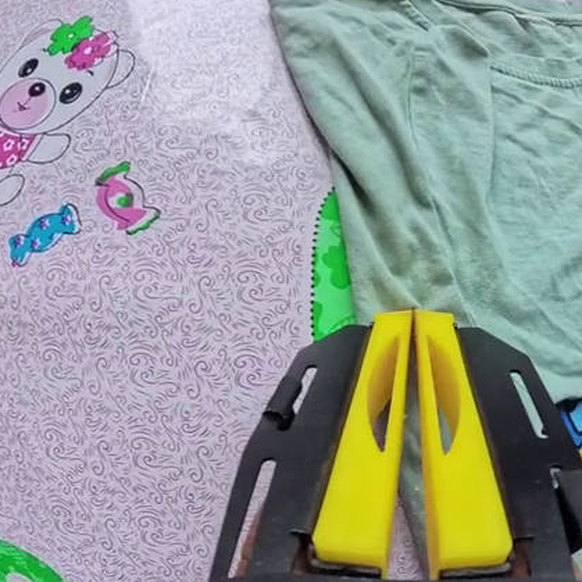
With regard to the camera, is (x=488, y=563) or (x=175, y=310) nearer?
(x=488, y=563)

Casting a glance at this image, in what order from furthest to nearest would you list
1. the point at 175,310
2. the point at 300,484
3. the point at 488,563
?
the point at 175,310 → the point at 300,484 → the point at 488,563

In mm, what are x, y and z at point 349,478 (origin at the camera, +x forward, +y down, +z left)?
(71, 37, -10)

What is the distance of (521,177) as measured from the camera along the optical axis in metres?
0.20

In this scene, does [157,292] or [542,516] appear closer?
[542,516]

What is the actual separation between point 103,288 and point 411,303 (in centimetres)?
15.3

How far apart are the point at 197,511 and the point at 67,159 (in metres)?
0.20

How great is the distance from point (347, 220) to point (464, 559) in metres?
0.16

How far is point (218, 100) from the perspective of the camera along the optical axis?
0.683 ft

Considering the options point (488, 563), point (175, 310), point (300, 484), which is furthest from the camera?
point (175, 310)

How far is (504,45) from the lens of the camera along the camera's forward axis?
0.22 metres

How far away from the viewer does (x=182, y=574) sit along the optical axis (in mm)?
168

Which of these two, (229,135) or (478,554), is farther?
(229,135)

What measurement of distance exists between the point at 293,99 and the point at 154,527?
0.23 meters

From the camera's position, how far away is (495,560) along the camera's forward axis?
50 mm

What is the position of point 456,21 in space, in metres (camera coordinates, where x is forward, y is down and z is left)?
(0.211, -0.182, -0.096)

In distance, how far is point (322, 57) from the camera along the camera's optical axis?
19.7 centimetres

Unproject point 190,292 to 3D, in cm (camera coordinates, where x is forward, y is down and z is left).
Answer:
(19.0, 0.0, 4.8)

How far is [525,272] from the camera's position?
0.19 meters

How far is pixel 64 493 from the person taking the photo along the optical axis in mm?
175

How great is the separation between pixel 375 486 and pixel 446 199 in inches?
6.41

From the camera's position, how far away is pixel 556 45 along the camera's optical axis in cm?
21.6

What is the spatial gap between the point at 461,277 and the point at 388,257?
4.1cm
